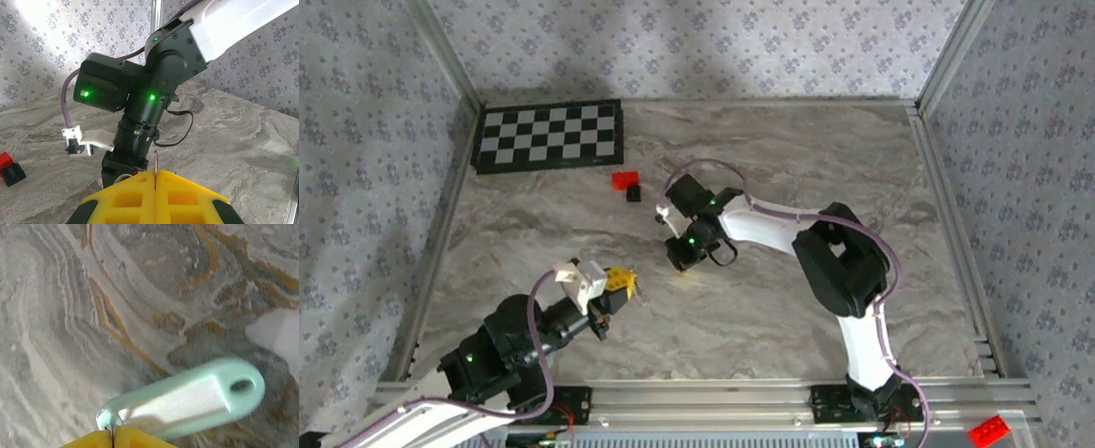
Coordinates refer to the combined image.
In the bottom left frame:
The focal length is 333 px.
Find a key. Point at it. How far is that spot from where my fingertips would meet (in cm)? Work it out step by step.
Where the fingertips would meet: pixel (112, 446), depth ~ 9.3 cm
Key: pixel (189, 399), depth ~ 9.4 cm
Forward = object depth - fingertip depth = 9.4 - 9.3 = 0.1 cm
Right of the fingertips ~ 2.2 cm
Down from the fingertips ~ -1.3 cm
Straight-line distance = sqrt(forward**2 + right**2 + down**2) = sqrt(0.1**2 + 2.2**2 + (-1.3)**2) = 2.6 cm
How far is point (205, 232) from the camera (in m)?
0.093
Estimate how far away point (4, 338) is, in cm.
12.1
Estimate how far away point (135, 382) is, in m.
0.106
